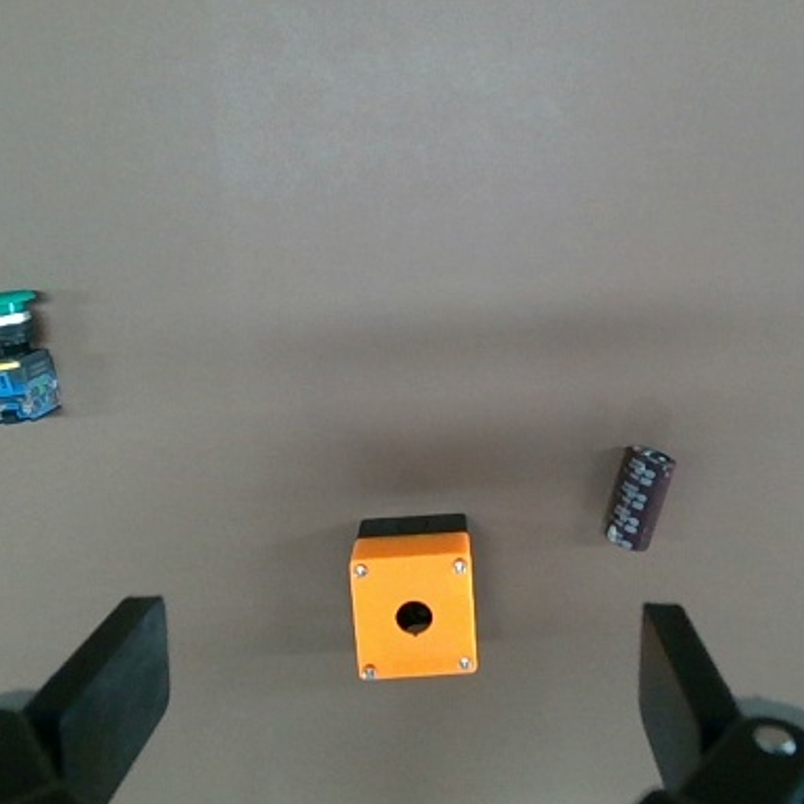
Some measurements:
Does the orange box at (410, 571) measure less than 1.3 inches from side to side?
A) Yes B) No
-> B
